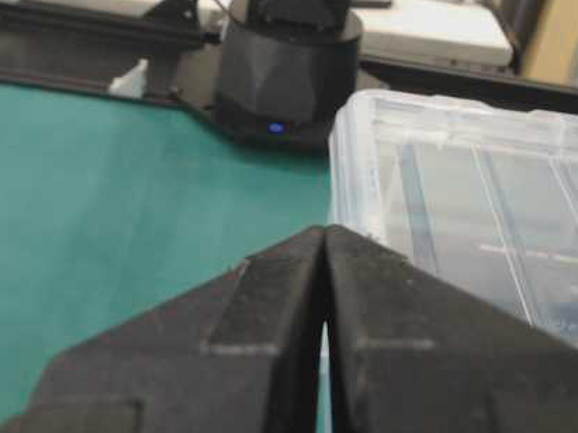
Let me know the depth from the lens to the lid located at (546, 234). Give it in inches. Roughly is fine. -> The lid located at (546, 234) sits about 21 in away.
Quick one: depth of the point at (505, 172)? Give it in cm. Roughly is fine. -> 52 cm or so.
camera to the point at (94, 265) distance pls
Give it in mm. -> That's 612 mm.
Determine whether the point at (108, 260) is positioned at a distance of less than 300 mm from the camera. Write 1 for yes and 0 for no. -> 0
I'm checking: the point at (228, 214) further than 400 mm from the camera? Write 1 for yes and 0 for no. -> 1
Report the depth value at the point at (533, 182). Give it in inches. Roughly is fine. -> It's roughly 21 in from the lens.
